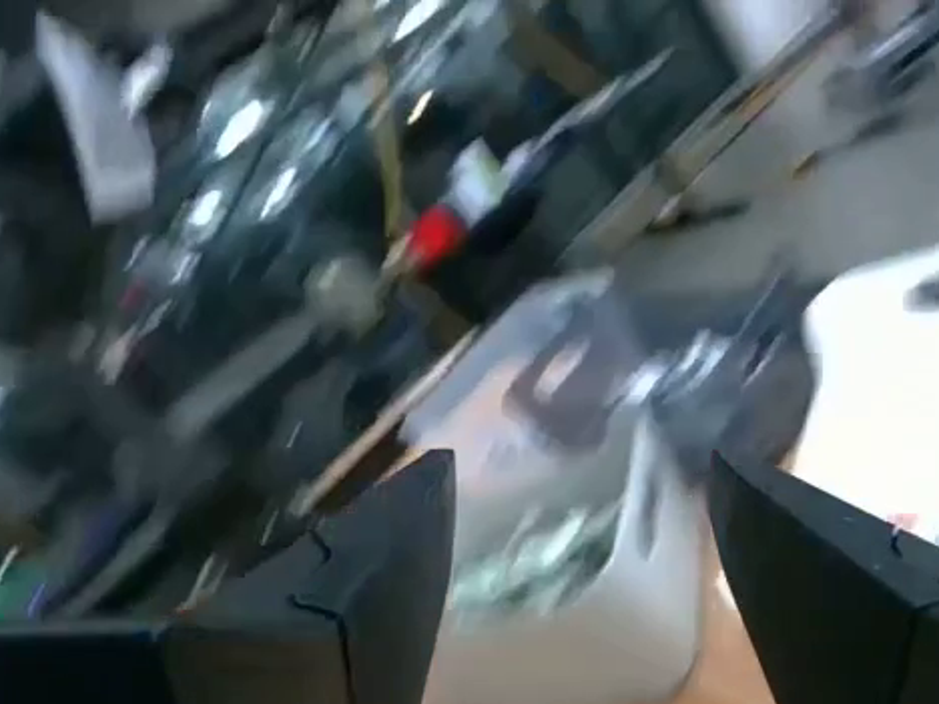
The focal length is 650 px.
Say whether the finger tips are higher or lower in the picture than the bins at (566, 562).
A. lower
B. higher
B.
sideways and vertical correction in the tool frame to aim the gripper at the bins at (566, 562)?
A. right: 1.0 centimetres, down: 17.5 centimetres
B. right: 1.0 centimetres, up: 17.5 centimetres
A.
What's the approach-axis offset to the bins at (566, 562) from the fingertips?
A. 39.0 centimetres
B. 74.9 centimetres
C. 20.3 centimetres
C.
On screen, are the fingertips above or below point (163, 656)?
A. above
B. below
A.
